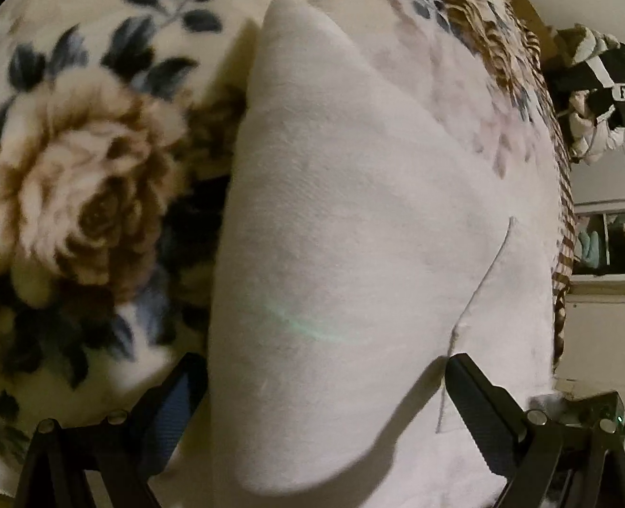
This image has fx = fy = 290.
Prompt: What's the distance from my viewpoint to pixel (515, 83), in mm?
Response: 265 millimeters

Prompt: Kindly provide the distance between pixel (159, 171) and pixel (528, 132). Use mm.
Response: 388 millimeters

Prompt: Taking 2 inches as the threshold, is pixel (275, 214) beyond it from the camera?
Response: Yes

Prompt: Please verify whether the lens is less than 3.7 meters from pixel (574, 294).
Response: Yes

